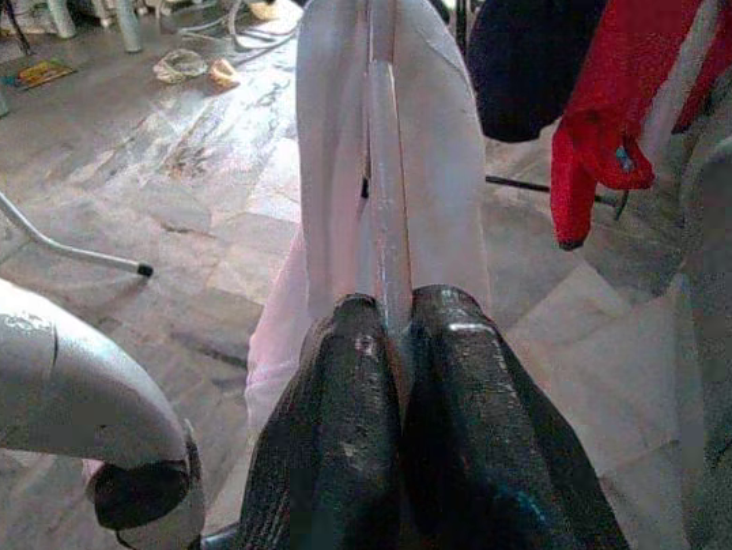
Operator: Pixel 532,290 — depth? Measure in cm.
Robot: Around 106.0 centimetres.
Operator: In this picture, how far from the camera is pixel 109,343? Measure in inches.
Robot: Estimated at 15.3 inches.
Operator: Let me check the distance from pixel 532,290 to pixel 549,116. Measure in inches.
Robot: They're about 13.5 inches apart.
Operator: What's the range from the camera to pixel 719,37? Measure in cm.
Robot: Looks like 79.0 centimetres.
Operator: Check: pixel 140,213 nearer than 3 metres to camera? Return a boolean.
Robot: true
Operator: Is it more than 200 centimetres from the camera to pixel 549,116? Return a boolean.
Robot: false
